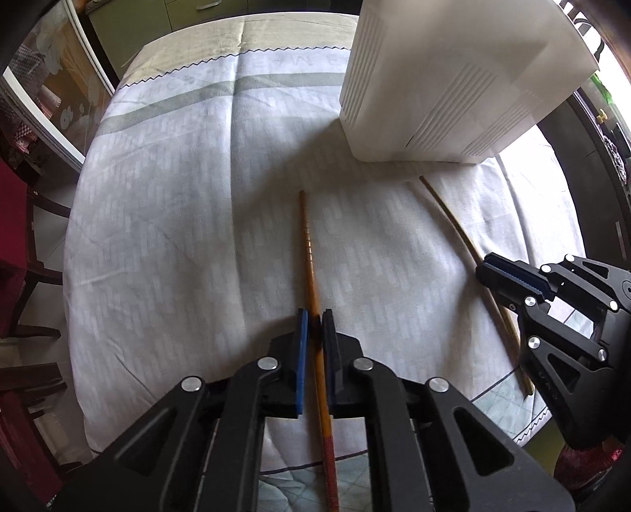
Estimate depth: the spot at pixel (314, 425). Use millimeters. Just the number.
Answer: 117
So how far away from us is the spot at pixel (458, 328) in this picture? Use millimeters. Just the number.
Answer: 138
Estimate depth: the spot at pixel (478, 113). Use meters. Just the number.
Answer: 0.097
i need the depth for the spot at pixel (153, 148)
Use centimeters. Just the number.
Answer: 14.1
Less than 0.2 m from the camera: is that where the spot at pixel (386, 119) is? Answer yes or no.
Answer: yes
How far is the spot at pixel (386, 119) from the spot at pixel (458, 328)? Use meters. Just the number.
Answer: 0.137
